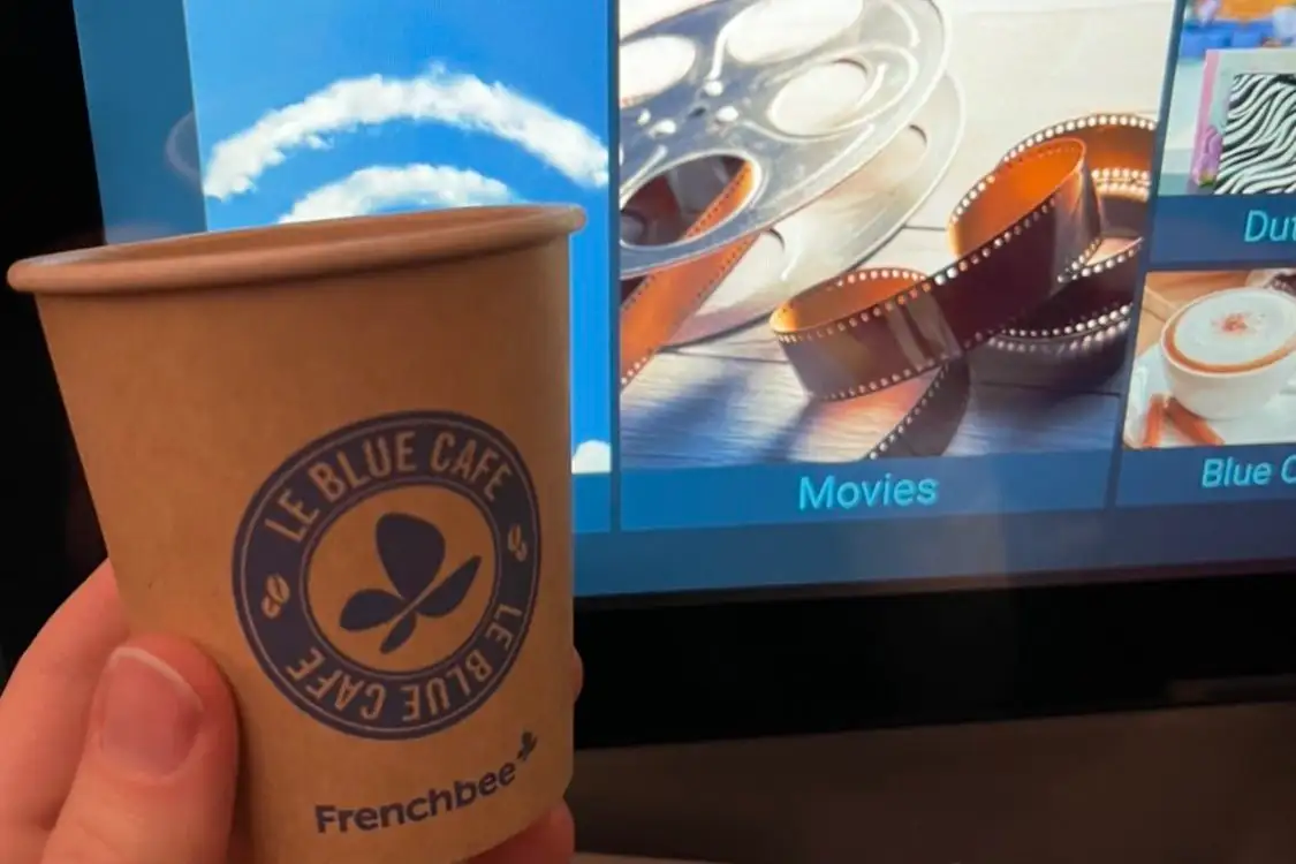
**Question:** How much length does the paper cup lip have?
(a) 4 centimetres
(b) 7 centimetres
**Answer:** b

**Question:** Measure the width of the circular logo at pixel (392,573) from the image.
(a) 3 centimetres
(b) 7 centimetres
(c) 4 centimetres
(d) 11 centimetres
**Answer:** c

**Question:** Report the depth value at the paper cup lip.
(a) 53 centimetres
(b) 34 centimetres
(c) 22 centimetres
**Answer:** c

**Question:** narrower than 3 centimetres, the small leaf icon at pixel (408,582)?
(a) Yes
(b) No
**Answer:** a

